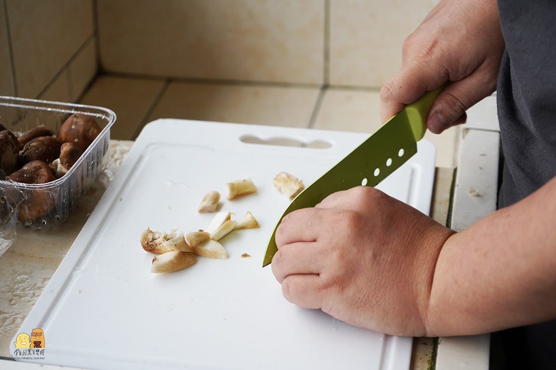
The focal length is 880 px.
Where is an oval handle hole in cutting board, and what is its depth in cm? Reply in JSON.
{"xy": [286, 141], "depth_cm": 105.6}
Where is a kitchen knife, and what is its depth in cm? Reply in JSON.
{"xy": [367, 159], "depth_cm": 60.9}
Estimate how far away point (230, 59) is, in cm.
116.9
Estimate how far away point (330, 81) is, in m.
1.169
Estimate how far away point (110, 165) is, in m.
0.690
